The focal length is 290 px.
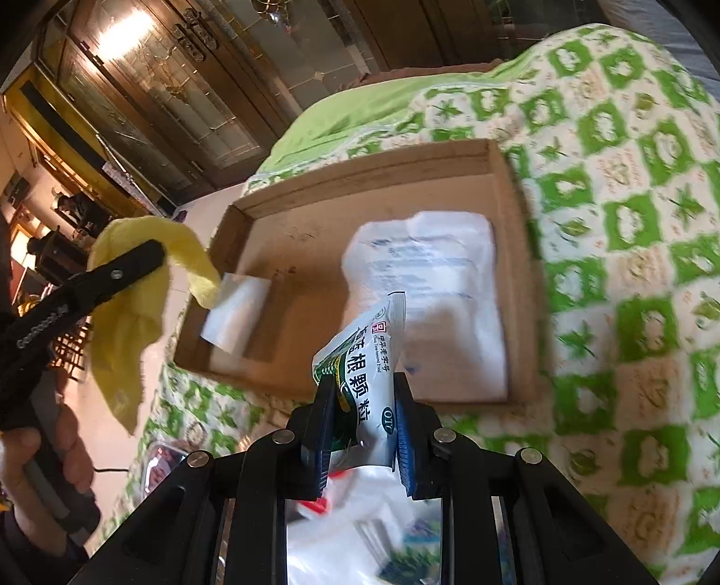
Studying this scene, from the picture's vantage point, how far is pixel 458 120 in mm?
222

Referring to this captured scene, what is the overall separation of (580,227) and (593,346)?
8.1 centimetres

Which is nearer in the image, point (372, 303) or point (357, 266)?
point (372, 303)

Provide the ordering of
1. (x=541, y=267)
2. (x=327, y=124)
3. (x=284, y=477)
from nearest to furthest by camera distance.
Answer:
(x=284, y=477) → (x=541, y=267) → (x=327, y=124)

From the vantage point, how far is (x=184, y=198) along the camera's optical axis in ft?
6.685

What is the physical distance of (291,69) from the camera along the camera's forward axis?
87.1cm

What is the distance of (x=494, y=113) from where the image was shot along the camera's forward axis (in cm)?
19.8

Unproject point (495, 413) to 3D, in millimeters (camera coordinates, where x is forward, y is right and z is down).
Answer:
(147, 82, 72)

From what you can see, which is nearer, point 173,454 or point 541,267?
point 541,267

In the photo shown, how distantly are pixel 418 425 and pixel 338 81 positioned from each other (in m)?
1.186

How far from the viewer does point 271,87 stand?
962 millimetres

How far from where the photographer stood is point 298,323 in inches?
9.17

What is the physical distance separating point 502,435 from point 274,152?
1.597 feet

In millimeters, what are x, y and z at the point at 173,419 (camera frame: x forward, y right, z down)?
(238, -203, 134)

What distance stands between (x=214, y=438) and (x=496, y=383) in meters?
0.242

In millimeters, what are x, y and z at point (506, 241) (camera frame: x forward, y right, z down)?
(189, 108, -39)

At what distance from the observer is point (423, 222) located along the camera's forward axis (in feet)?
0.691

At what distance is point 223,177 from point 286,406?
1.904 meters

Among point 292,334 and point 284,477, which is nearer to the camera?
point 284,477

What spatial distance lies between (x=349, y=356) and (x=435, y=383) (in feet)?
0.239

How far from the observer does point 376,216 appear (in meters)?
0.251

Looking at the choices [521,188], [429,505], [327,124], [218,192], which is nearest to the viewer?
[429,505]

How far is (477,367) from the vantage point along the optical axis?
156mm
